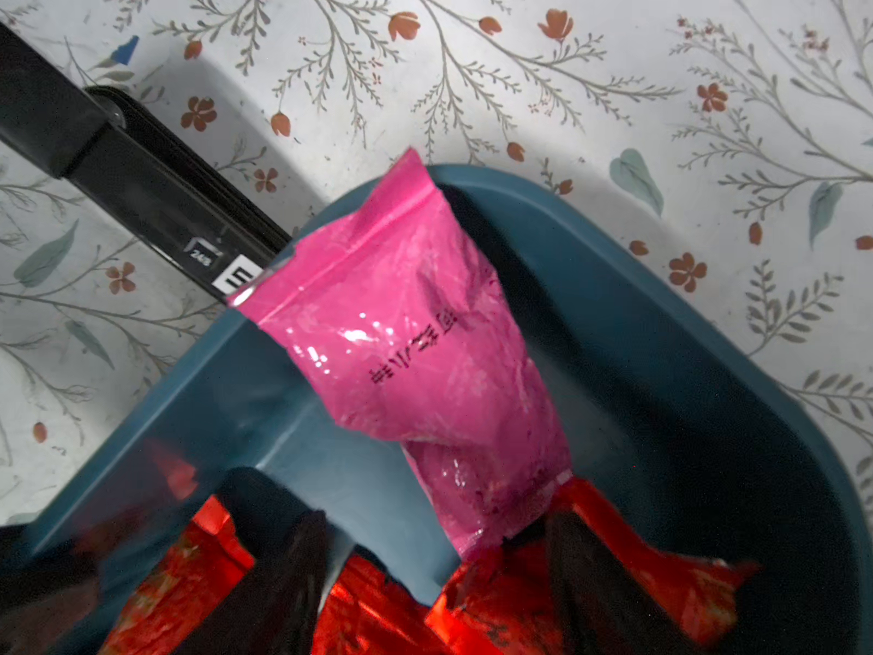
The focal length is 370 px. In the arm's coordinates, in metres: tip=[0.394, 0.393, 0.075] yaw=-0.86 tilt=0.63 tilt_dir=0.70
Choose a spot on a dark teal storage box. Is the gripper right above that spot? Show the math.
Dark teal storage box: pixel (648, 428)
Where the gripper would land: (444, 510)
Gap right in the picture ≈ 0.081 m
Gap up in the picture ≈ 0.020 m
Picture right, in the arm's axes = (cos(yaw), sin(yaw)) = (cos(-0.86), sin(-0.86)) = (0.652, -0.758)
Picture up, in the arm's axes = (-sin(yaw), cos(yaw)) = (0.758, 0.652)
Move = gap right × picture right + gap up × picture up = 0.081 × (0.652, -0.758) + 0.020 × (0.758, 0.652) = (0.068, -0.048) m
Goal = tip + move = (0.394, 0.393) + (0.068, -0.048) = (0.462, 0.345) m
Distance to move = √(0.068² + (-0.048)²) = 0.083 m
Lined up (within 0.02 m)? 0.083 ≥ 0.02, so no
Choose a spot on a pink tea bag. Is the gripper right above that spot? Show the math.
Pink tea bag: pixel (382, 308)
Where the gripper would land: (444, 510)
Gap right in the picture ≈ -0.016 m
Gap up in the picture ≈ 0.052 m
Picture right, in the arm's axes = (cos(yaw), sin(yaw)) = (cos(-0.86), sin(-0.86)) = (0.652, -0.758)
Picture up, in the arm's axes = (-sin(yaw), cos(yaw)) = (0.758, 0.652)
Move = gap right × picture right + gap up × picture up = -0.016 × (0.652, -0.758) + 0.052 × (0.758, 0.652) = (0.029, 0.046) m
Goal = tip + move = (0.394, 0.393) + (0.029, 0.046) = (0.423, 0.439) m
Distance to move = √(0.029² + 0.046²) = 0.054 m
Lined up (within 0.02 m)? 0.054 ≥ 0.02, so no
